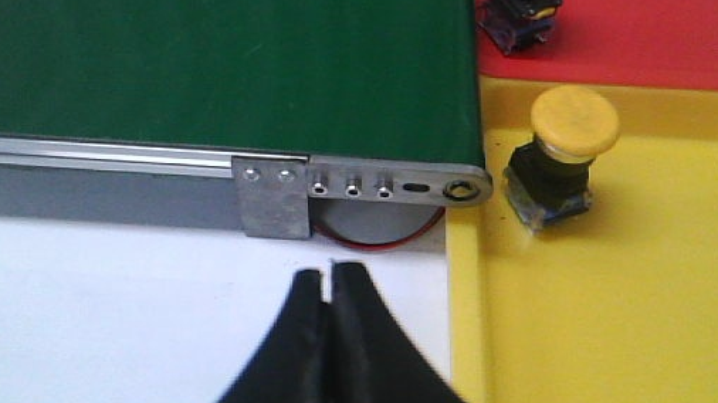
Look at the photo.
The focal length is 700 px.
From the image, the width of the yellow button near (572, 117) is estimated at 0.036 metres.
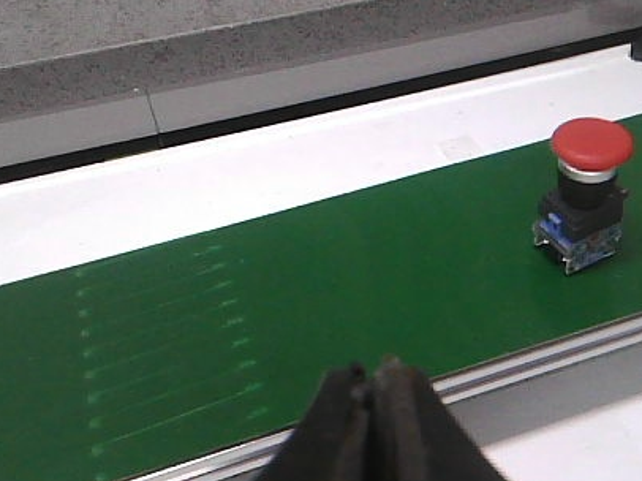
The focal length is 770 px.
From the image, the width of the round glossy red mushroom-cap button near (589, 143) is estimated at 0.036 metres.
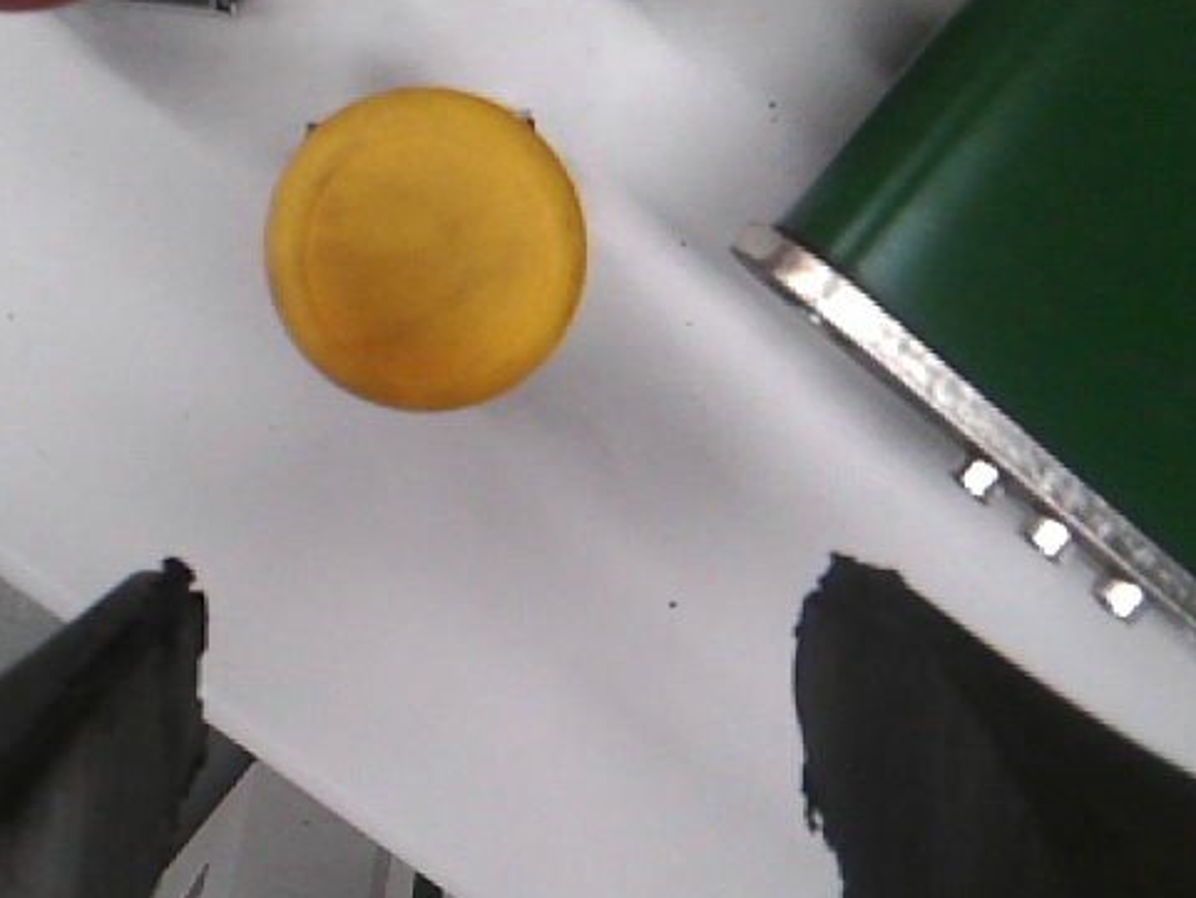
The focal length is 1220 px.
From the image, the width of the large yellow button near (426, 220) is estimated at 0.038 metres.
